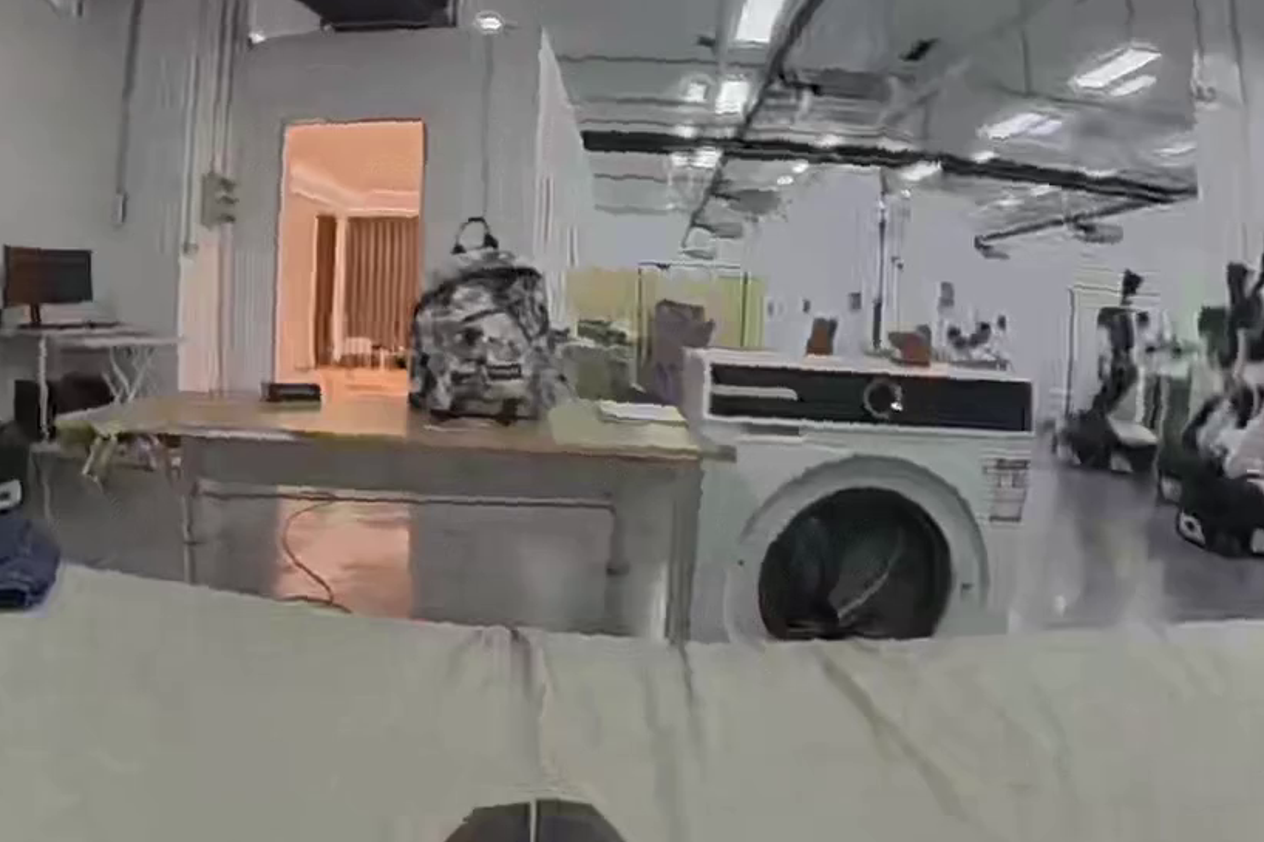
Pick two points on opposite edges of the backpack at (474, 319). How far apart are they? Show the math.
Actual span ≈ 23.4 cm
Endpoints: (411, 319), (549, 319)
Apparent span = 549 - 411 = 138 px
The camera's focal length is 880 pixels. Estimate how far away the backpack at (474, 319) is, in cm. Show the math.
Depth = focal length × actual span / apparent span = 880 × 23.4 / 138 = 149.2 cm
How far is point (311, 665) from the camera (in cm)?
79.0
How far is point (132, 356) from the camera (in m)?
5.712
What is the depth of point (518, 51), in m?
6.241
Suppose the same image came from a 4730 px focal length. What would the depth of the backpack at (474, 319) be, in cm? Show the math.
Depth = focal length × actual span / apparent span = 4730 × 23.4 / 138 = 802.0 cm
